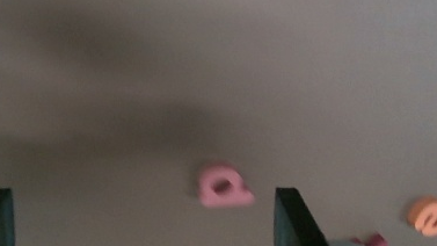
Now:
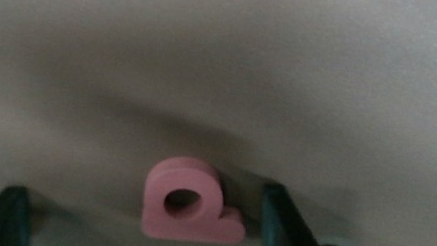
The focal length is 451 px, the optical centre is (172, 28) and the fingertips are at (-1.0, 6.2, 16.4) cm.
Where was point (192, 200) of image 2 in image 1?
[224, 185]
